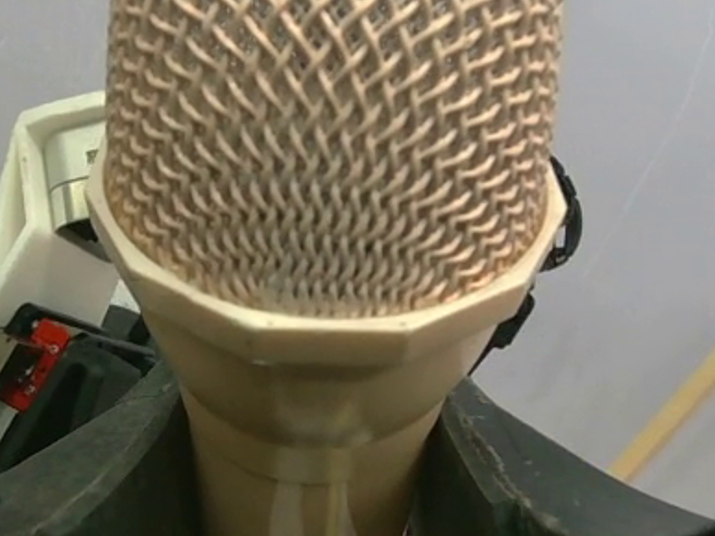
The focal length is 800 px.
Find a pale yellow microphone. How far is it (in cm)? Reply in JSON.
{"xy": [327, 204], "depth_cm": 6.9}
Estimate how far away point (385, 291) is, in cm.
7.3
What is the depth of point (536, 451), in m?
0.091
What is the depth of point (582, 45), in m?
0.812
